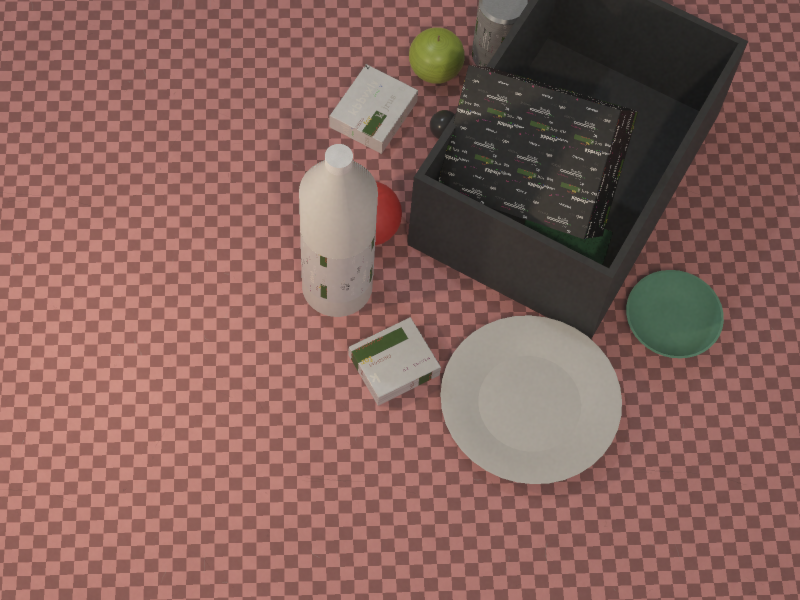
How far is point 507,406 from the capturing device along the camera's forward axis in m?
1.943

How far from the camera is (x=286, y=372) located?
195.5cm

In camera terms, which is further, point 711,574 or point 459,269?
point 459,269

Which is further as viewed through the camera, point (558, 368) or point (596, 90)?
point (596, 90)

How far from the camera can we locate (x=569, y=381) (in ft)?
6.432

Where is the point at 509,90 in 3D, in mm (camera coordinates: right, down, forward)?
(128, -244, 1882)

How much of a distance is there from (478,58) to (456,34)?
0.211 feet

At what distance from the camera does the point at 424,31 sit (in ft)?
6.928

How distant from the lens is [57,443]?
74.94 inches

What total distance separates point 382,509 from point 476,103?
1.605ft

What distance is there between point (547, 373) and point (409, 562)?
29.1cm

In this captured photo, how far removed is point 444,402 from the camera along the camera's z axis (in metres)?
1.924

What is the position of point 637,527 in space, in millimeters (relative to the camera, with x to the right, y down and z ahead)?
(278, 266, 1887)

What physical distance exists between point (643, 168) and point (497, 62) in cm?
26.8

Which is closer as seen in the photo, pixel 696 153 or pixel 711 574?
pixel 711 574

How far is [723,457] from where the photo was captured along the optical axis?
1930mm

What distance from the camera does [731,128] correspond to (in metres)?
2.134

